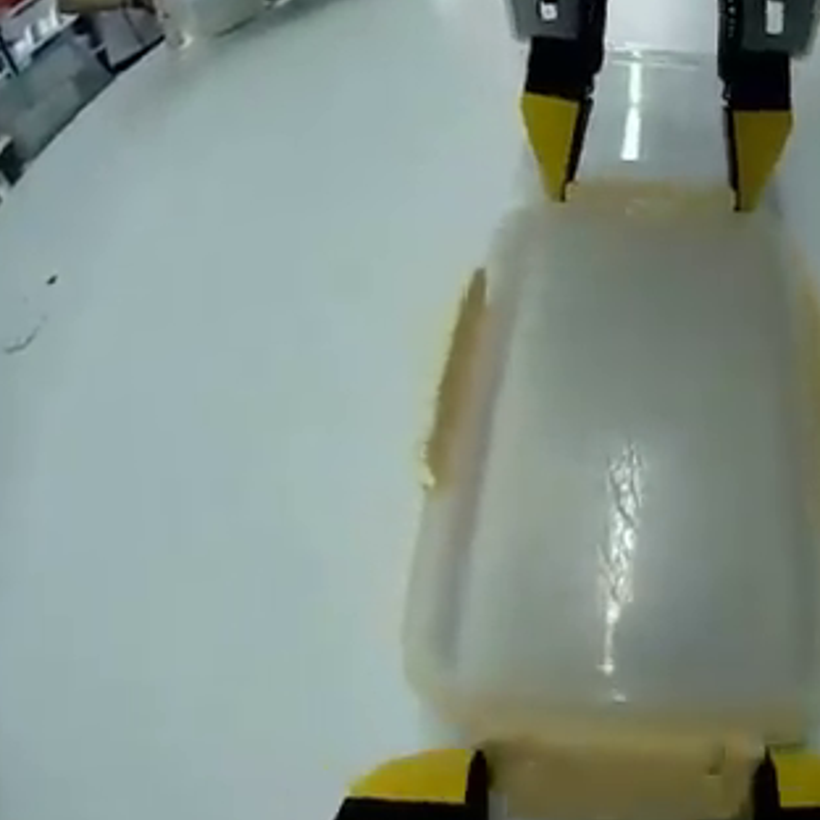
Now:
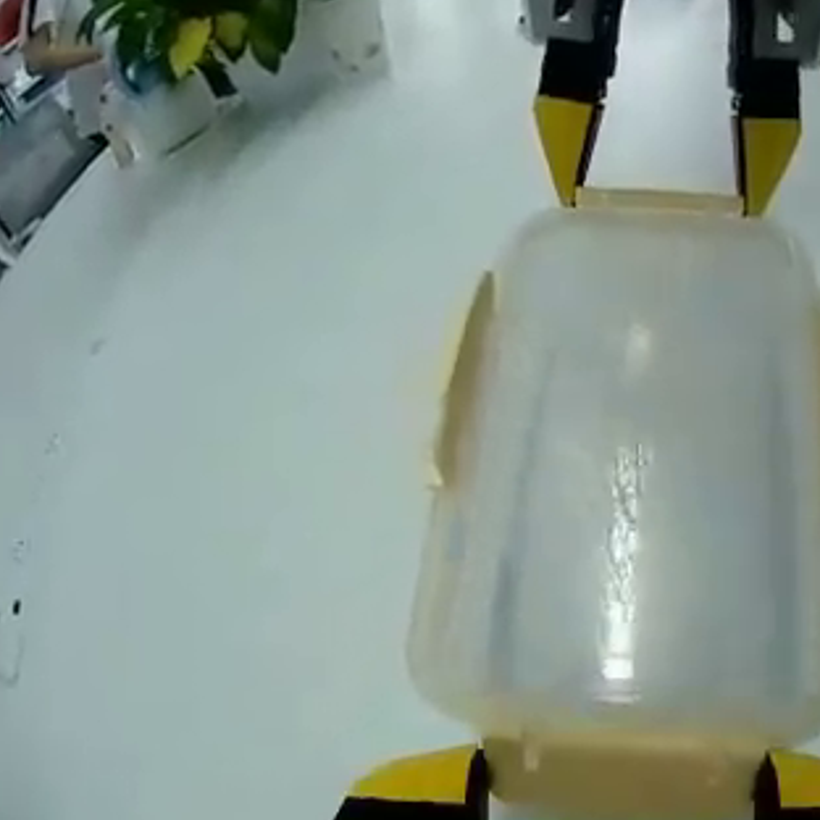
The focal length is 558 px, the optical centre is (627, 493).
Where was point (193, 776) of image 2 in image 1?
[212, 301]
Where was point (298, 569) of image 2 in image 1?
[366, 152]
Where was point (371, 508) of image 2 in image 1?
[435, 118]
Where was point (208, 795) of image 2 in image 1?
[224, 308]
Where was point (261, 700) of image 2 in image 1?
[310, 222]
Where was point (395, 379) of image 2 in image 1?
[456, 74]
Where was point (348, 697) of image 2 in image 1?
[395, 198]
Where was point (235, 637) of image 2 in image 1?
[296, 199]
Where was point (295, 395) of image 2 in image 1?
[373, 92]
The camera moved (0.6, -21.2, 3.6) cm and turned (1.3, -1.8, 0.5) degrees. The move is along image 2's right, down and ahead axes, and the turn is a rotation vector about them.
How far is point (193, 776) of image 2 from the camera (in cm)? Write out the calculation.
Match in image 1: (212, 301)
Lens distortion: too large to triangulate
Estimated depth ~ 16.9 cm
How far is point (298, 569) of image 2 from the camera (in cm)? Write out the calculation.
Match in image 1: (366, 152)
Lens distortion: too large to triangulate
Estimated depth ~ 21.1 cm
